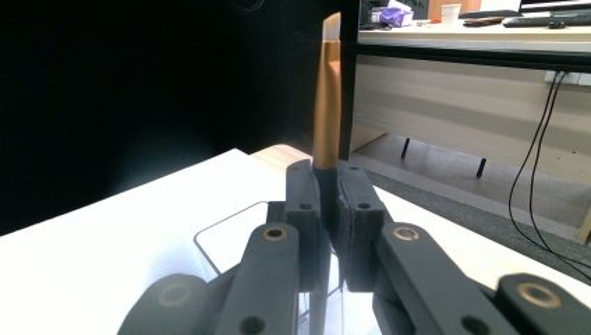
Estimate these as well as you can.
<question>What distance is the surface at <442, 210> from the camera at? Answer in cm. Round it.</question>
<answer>Its depth is about 137cm.</answer>
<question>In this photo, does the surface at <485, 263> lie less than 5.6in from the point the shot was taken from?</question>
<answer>no</answer>
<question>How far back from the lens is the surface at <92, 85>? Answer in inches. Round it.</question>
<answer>I'd estimate 39in.</answer>
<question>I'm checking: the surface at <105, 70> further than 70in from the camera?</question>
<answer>no</answer>
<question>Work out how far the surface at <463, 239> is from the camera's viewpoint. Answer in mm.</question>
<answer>336mm.</answer>
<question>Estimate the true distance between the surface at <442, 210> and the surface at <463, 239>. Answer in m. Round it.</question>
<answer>Estimated: 1.15m.</answer>
